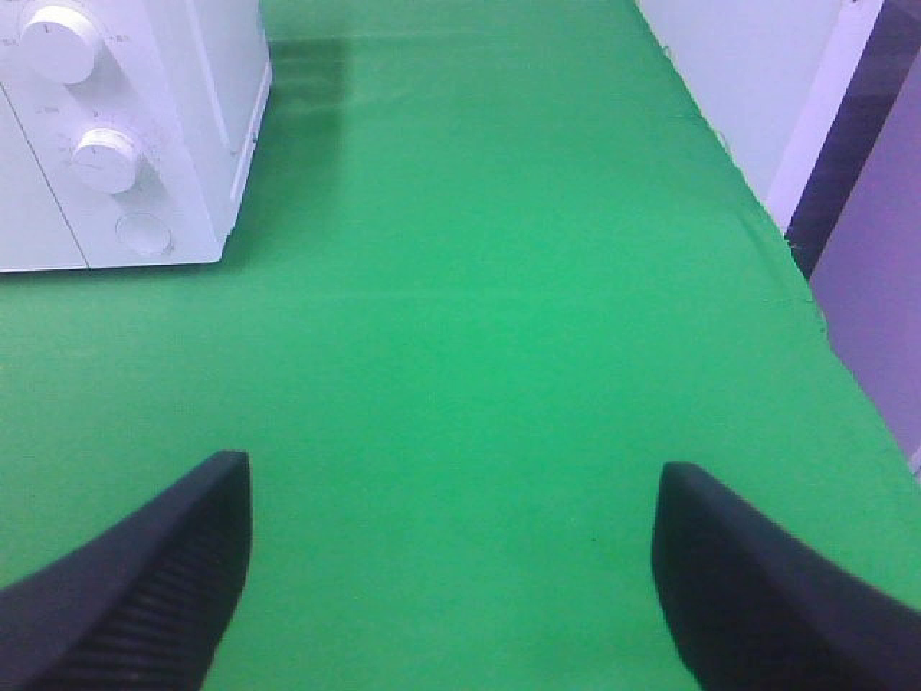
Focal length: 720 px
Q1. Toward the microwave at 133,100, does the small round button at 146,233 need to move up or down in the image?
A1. Up.

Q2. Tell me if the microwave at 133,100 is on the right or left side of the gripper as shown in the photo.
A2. Left.

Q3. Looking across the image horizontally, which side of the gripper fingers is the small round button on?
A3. Left.

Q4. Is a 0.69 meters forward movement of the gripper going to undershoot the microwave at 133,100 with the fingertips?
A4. No.

